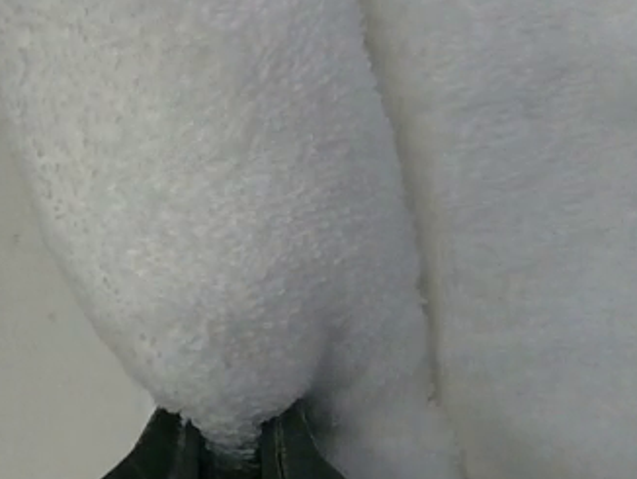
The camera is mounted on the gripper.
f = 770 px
<question>I'm trying to figure out if the spot at pixel (176,245) or the spot at pixel (387,417) is closer to the camera. Which? Reply in plain English.</question>
<answer>The nearer one is the spot at pixel (176,245).</answer>
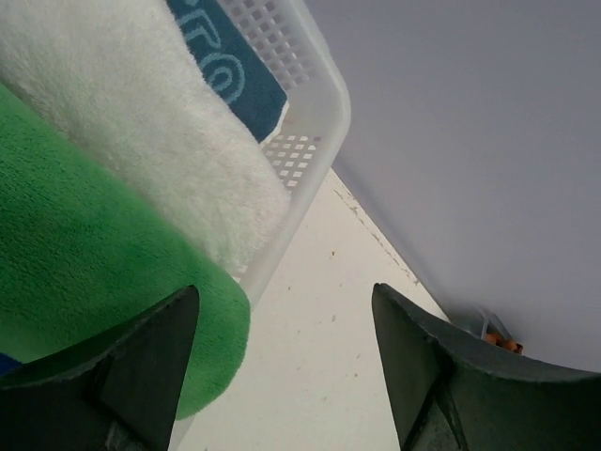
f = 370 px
<question>I'm trying to figure out if the spot at pixel (242,259) or the spot at pixel (494,292) is closer to the camera. Which? Reply in plain English.</question>
<answer>The nearer one is the spot at pixel (242,259).</answer>
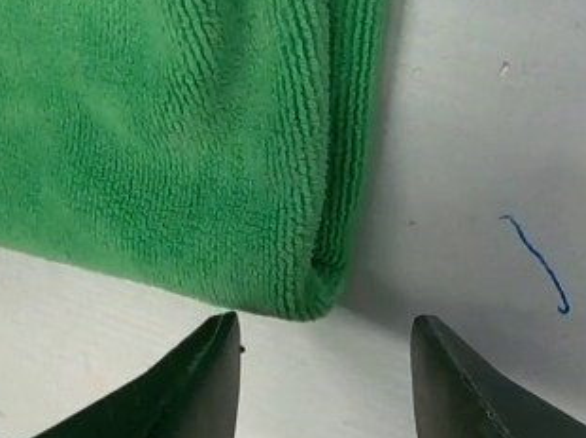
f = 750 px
<question>I'm trying to figure out if the spot at pixel (433,157) or the spot at pixel (19,236) is closer to the camera. Which? Reply in plain English.</question>
<answer>The nearer one is the spot at pixel (433,157).</answer>
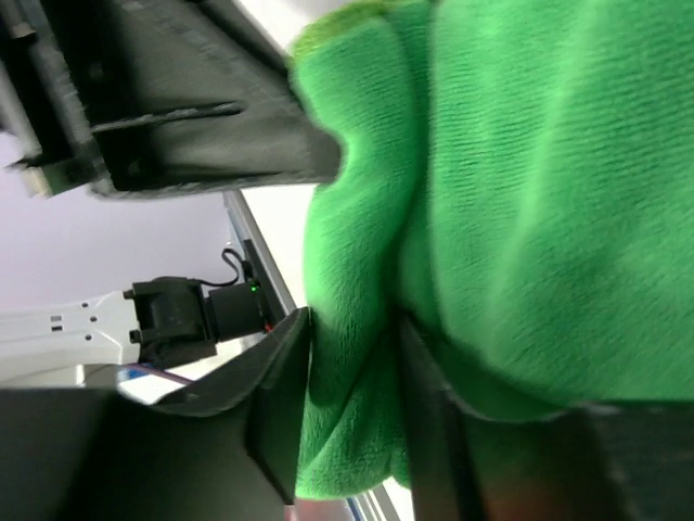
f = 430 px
<question>I'm trying to figure out if the spot at pixel (65,132) or the spot at pixel (343,124) is closer to the camera. Which? Reply in plain English.</question>
<answer>The nearer one is the spot at pixel (343,124).</answer>
